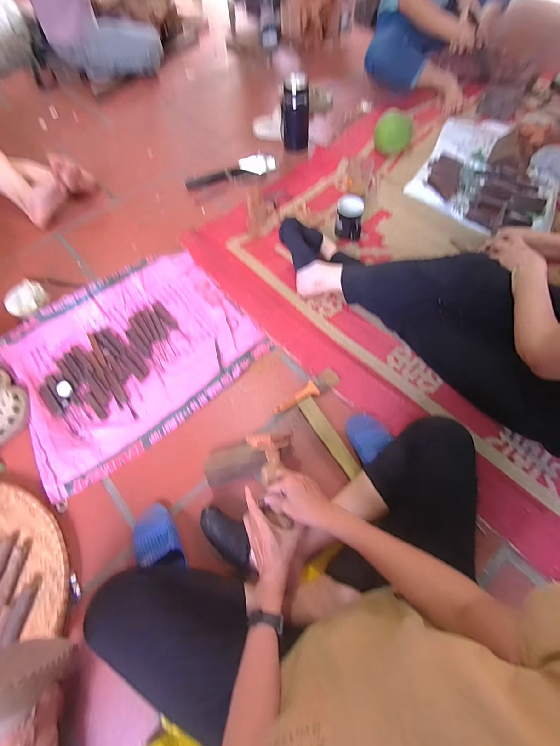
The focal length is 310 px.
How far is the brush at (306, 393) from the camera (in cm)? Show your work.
Edge pixels: (274, 413), (336, 375)
True size across the view: about 18.5 cm
Size in the image = sqrt((336 - 274)^2 + (413 - 375)^2) = 73 px
Distance from the camera = focal length * true size / size in the image = 310 * 18.5 / 73 = 78.6 cm
